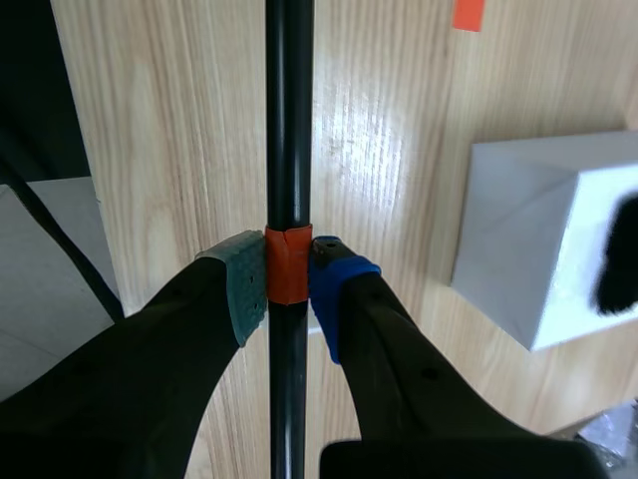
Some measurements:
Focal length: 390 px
Operator: Is the point at column 587, row 178 farther from the camera than the point at column 544, row 120? Yes or no?
Robot: No.
Operator: the point at column 49, row 158 further from lens than the point at column 62, row 319
Yes or no?
Robot: No.
Operator: Are the camera and the point at column 559, row 275 less than 500 mm apart? Yes or no?
Robot: Yes.
Operator: Between the point at column 559, row 275 and the point at column 602, row 84, how far is it? Measure in millimeters. No need to be exact. Tell me briefly.
Robot: Straight line: 158 mm.
